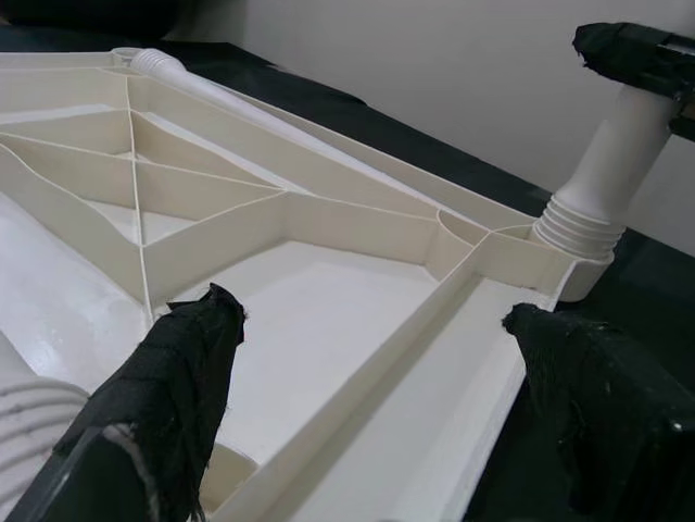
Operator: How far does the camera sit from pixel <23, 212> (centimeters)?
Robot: 26.7 cm.
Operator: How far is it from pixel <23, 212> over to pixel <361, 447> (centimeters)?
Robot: 24.3 cm.
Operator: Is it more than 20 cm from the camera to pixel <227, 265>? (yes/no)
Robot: Yes.
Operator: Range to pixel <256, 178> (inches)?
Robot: 13.6 in.
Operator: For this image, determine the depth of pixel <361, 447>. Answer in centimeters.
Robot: 17.5 cm.
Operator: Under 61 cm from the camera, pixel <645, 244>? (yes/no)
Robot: Yes.
